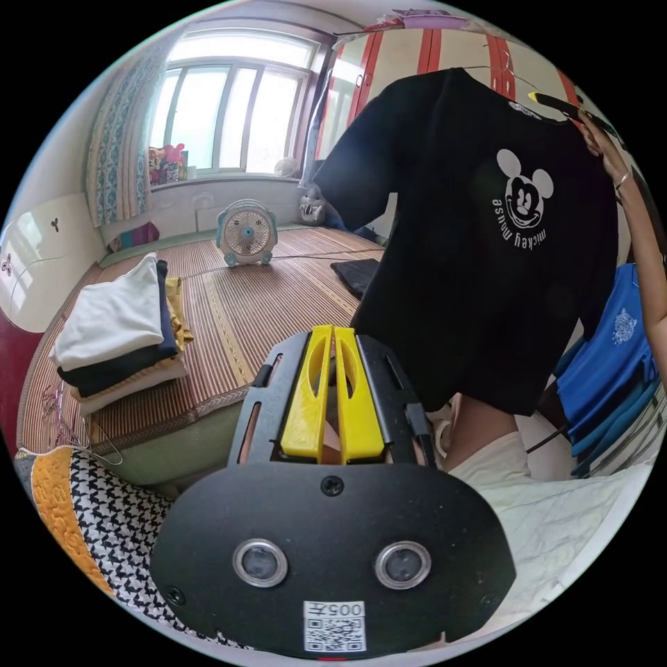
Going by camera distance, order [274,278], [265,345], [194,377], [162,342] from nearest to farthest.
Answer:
[162,342] < [194,377] < [265,345] < [274,278]

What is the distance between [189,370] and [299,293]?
57.5 cm

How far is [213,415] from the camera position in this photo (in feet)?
1.383

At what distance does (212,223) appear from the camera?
1.648m

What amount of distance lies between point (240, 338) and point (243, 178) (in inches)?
81.60

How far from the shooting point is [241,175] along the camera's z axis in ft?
5.113

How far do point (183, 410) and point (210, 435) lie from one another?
0.341 ft

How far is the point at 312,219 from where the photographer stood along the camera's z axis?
2057 millimetres

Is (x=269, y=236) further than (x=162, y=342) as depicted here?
Yes

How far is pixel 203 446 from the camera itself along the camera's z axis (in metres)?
0.380

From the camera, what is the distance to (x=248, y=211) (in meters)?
0.907

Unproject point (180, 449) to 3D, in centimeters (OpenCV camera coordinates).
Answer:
(-38.9, 28.2, 34.6)

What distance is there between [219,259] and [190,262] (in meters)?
0.215

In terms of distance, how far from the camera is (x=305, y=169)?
164.7cm

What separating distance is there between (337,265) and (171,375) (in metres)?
0.924

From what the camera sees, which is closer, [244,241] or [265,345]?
[265,345]

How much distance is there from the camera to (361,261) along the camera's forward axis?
1156mm

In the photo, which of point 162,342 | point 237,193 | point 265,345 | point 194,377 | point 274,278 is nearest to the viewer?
point 162,342

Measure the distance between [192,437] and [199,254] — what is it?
1.275 m

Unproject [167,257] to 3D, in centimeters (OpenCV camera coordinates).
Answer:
(-125.7, -59.6, 106.6)

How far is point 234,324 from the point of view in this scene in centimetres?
66.1

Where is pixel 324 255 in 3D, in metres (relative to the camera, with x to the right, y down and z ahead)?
(-0.083, -0.592, 1.346)

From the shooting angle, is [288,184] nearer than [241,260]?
No
